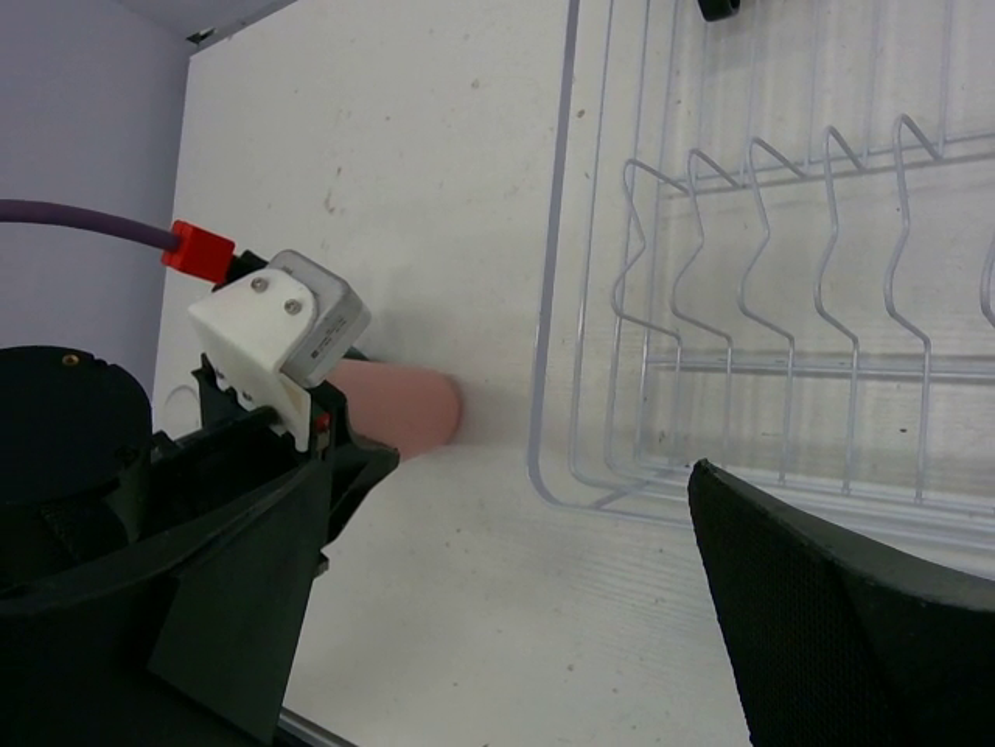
If I tell the robot to shift its gripper leftward in the camera frame, will that help it reach the pink cup seen at [406, 408]?
[A] no
[B] yes
Answer: [B] yes
Suppose you stand behind the camera facing the same way. Which shoulder, right or left, is the rack seen at [782, 162] closer to?
[A] right
[B] left
Answer: [A] right
